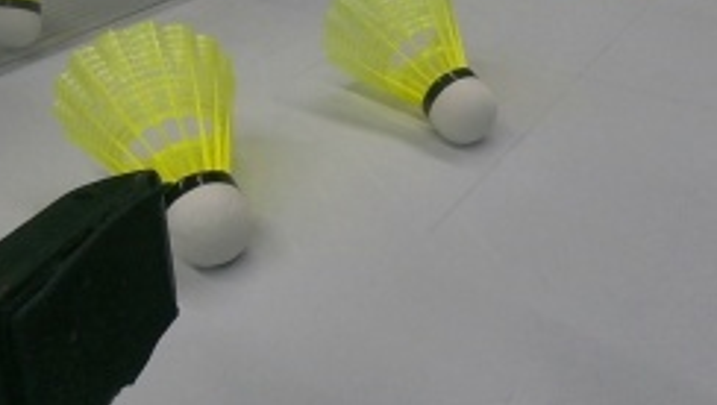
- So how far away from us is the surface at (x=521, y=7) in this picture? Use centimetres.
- 36.8 cm
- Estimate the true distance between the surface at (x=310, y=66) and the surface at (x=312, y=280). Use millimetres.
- 151 mm
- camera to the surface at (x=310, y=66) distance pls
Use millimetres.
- 322 mm
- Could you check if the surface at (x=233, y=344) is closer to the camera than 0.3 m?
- yes
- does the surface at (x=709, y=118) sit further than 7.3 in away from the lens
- yes
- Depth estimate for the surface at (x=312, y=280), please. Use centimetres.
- 20.3 cm
